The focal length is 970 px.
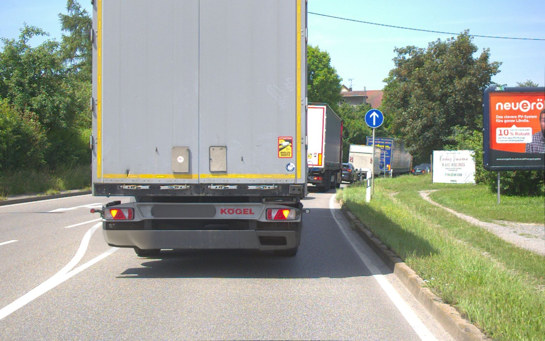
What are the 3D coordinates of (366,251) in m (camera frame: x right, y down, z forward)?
(1.51, 1.31, 15.30)

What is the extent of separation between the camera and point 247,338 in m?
7.91

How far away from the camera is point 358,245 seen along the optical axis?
16.4 metres

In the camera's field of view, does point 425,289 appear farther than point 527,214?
No

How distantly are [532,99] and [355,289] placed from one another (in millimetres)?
24045

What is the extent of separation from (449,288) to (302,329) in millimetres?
1934

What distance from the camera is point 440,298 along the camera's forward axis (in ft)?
30.4

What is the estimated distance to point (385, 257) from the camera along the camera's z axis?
46.7 ft

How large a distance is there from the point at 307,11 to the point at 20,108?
25.3 metres

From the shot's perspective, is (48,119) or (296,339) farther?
(48,119)

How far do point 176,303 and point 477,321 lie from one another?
158 inches

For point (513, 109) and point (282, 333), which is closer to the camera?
point (282, 333)

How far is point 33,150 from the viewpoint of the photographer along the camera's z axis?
3435 cm

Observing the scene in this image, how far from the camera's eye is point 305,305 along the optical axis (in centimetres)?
975

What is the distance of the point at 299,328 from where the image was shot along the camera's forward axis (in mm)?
8459

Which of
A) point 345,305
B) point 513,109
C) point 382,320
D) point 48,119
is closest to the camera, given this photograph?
point 382,320

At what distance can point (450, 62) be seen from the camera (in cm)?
5758

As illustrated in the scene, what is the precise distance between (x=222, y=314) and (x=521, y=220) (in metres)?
21.1

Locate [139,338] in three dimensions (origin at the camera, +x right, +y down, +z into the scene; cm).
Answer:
(-108, 140, 801)

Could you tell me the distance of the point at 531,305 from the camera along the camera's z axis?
8.28m

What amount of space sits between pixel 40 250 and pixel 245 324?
23.5ft

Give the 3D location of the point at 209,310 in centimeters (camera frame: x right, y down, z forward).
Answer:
(-59, 137, 938)

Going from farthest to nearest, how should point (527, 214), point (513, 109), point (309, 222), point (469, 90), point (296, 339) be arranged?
point (469, 90) → point (513, 109) → point (527, 214) → point (309, 222) → point (296, 339)
